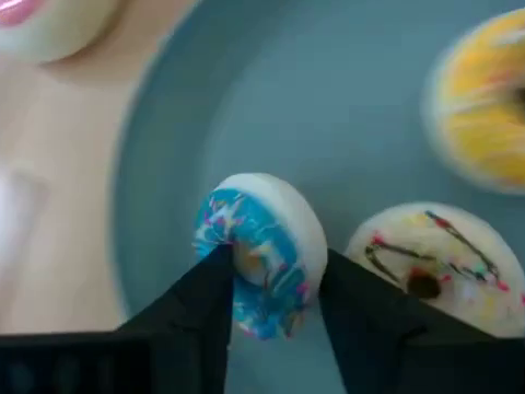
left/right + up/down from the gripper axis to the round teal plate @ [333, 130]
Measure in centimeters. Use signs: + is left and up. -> [-2.0, 3.6]
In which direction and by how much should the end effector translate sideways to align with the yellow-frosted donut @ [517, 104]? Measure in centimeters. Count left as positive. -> -6.2
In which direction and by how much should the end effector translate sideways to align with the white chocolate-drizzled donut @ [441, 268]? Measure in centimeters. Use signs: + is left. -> -4.1
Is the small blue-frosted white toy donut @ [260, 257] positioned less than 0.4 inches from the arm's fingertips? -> No
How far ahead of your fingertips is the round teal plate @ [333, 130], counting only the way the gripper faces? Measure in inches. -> 1.1
